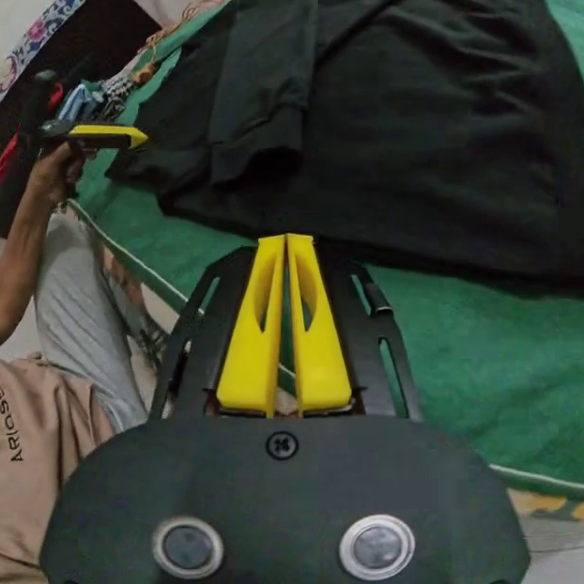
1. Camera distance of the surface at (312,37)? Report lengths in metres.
0.257 m.
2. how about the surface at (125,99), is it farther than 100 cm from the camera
No.
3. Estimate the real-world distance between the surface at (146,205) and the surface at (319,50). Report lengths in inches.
12.8 in.
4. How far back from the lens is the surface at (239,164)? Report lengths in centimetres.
25.7 cm.
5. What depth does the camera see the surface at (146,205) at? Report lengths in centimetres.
33.0 cm.
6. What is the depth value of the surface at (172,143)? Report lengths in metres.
0.333 m.
